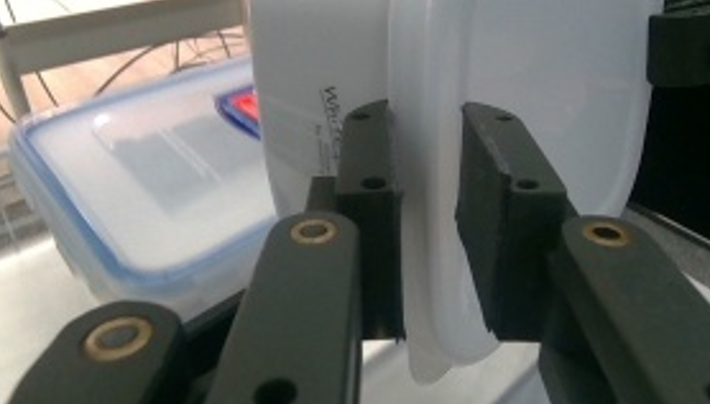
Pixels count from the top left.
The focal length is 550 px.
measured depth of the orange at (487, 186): Not visible.
pixel of the white tub: (463, 49)
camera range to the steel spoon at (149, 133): Can't see any steel spoon.
